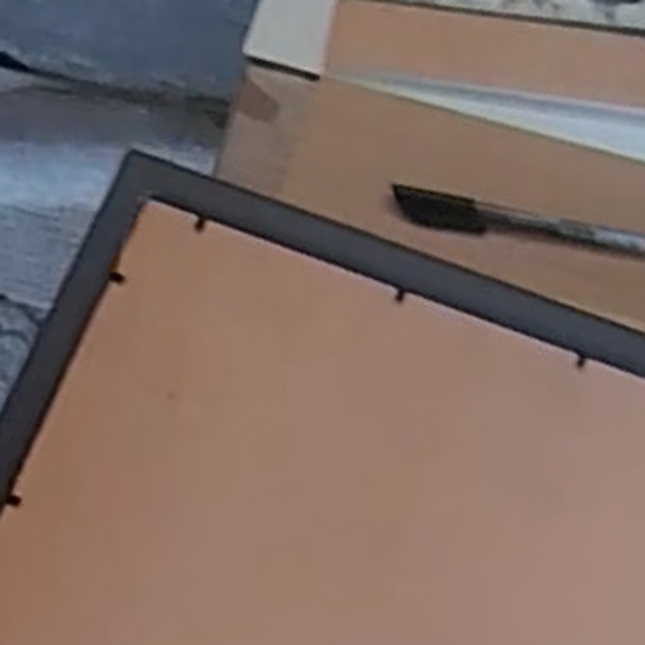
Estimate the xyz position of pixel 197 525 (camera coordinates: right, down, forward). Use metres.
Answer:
(-0.056, 0.091, 0.515)

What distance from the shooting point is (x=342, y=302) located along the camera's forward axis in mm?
530

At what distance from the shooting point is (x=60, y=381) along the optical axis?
517mm

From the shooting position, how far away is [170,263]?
21.12 inches

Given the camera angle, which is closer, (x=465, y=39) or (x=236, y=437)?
(x=236, y=437)

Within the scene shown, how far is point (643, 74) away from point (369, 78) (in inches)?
5.44

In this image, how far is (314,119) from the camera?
59.8cm

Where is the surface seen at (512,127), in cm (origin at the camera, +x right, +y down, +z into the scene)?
(9.6, -9.7, 58.4)

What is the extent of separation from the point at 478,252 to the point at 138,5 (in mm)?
1105

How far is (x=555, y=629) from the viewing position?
490 mm

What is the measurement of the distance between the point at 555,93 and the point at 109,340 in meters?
0.253

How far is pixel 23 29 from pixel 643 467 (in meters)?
1.251

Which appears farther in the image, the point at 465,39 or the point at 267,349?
the point at 465,39

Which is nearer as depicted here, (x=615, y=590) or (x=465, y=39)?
(x=615, y=590)

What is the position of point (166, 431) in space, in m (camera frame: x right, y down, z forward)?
(-0.070, 0.049, 0.520)

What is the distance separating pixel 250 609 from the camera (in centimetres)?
50.6

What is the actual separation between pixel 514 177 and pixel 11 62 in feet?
3.623

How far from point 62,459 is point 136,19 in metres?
1.135

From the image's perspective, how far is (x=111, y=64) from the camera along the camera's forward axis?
1522mm

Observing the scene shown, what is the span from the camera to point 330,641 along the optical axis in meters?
0.500

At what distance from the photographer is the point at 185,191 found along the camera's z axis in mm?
551
